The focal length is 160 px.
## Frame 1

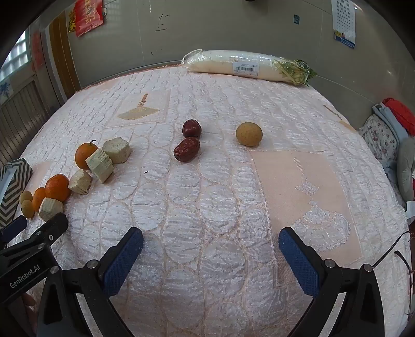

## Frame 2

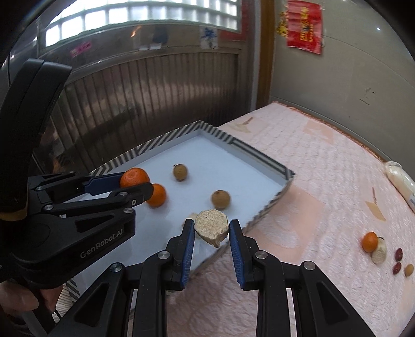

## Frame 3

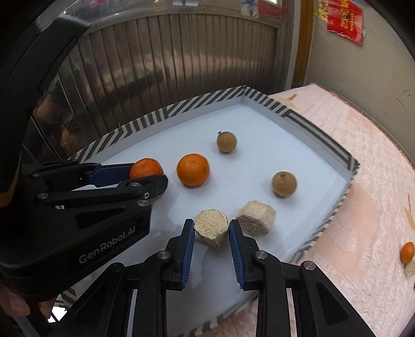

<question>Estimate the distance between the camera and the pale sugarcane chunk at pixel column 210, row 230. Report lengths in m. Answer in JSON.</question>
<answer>{"estimate_m": 0.112}</answer>
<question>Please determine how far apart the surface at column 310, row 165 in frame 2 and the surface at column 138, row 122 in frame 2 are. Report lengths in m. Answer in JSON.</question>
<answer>{"estimate_m": 0.414}</answer>
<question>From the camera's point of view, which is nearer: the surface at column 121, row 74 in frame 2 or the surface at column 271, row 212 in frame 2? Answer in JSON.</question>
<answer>{"estimate": "surface at column 271, row 212 in frame 2"}</answer>
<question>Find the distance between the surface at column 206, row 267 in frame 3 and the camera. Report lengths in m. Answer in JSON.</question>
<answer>{"estimate_m": 0.114}</answer>
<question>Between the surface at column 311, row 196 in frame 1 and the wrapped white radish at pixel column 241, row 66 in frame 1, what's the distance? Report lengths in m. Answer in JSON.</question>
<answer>{"estimate_m": 0.325}</answer>
